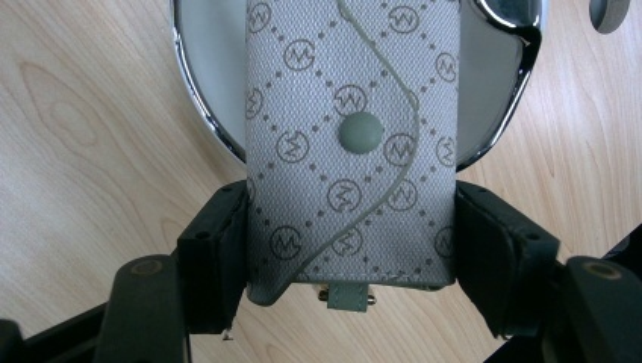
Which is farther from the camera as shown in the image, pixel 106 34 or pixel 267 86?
pixel 106 34

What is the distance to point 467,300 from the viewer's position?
0.295 m

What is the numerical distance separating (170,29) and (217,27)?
0.057m

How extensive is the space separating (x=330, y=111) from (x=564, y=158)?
0.305 m

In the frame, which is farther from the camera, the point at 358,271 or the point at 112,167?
the point at 112,167

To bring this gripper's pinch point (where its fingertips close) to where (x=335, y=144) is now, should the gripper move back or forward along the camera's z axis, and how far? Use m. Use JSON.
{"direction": "back", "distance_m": 0.030}

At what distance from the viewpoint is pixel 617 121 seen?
1.012ft

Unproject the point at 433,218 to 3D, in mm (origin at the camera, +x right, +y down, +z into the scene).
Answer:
(29, 10, 84)

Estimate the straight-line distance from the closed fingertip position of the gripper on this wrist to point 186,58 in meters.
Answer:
0.075

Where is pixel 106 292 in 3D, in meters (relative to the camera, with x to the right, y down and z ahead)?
(-0.122, 0.064, 0.187)

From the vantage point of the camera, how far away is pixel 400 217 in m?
0.083

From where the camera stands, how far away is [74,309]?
183 millimetres

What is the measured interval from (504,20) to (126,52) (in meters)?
0.167

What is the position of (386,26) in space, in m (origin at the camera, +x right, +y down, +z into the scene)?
(0.016, -0.038, 0.080)

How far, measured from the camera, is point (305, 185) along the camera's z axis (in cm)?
8.2

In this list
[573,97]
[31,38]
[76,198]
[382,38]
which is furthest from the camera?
[573,97]

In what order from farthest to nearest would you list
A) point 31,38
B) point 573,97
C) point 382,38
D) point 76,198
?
point 573,97, point 76,198, point 31,38, point 382,38

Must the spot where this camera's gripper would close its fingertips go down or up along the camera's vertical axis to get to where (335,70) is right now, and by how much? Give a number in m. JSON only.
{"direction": "up", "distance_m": 0.034}

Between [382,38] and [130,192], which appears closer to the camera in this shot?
[382,38]

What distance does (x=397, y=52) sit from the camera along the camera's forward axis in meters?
0.081

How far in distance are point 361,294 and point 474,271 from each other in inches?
1.14

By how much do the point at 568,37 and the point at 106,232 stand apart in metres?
0.358

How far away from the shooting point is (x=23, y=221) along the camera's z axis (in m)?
0.166

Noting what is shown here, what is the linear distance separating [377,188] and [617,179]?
37.7 cm

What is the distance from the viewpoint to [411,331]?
11.00 inches

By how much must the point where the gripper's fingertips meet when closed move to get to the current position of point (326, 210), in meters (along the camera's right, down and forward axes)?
(-0.007, 0.001, -0.030)

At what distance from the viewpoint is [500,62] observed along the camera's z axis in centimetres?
11.7
